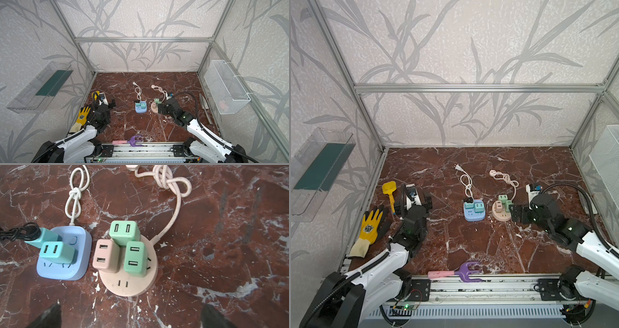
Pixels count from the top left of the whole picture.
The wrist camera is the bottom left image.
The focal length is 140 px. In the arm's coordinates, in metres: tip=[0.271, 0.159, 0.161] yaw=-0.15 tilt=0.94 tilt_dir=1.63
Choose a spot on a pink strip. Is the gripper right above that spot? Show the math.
Pink strip: at (124, 287)
Spot straight below the gripper: (152, 304)
Gap right in the image ~ -0.038 m
Gap up in the image ~ 0.023 m
Image right, in the arm's axes = (cos(yaw), sin(yaw)) = (cos(-0.15), sin(-0.15)) = (0.989, -0.149)
Image up, in the arm's axes = (-sin(yaw), cos(yaw)) = (0.149, 0.989)
Move = gap right * image right + gap up * image up = -0.038 * (0.989, -0.149) + 0.023 * (0.149, 0.989) = (-0.034, 0.028) m
Goal = tip + move = (0.271, 0.159) + (-0.034, 0.028) = (0.237, 0.187) m
Length of the move = sqrt((-0.034)**2 + 0.028**2) = 0.044 m
Lined up (within 0.02 m)? 0.044 >= 0.02, so no
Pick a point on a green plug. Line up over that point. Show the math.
Green plug: at (134, 258)
Spot straight below the gripper: (152, 304)
Gap right in the image ~ -0.011 m
Gap up in the image ~ 0.052 m
Image right, in the arm's axes = (cos(yaw), sin(yaw)) = (cos(-0.15), sin(-0.15)) = (0.989, -0.149)
Image up, in the arm's axes = (-sin(yaw), cos(yaw)) = (0.149, 0.989)
Move = gap right * image right + gap up * image up = -0.011 * (0.989, -0.149) + 0.052 * (0.149, 0.989) = (-0.003, 0.053) m
Goal = tip + move = (0.271, 0.159) + (-0.003, 0.053) = (0.268, 0.212) m
Length of the move = sqrt((-0.003)**2 + 0.053**2) = 0.053 m
Lined up already (within 0.02 m)? 0.053 >= 0.02, so no
